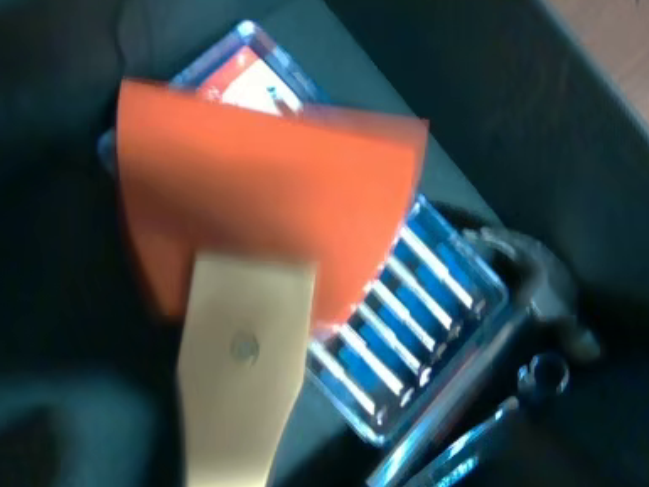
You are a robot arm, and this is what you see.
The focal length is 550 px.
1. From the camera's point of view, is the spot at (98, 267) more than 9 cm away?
yes
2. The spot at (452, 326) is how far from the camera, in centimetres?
approx. 18.6 cm
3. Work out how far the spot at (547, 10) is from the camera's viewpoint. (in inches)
approx. 5.5 in
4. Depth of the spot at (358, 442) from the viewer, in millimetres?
approx. 179 mm
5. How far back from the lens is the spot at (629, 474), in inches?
approx. 5.8 in
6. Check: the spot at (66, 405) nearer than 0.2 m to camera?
yes
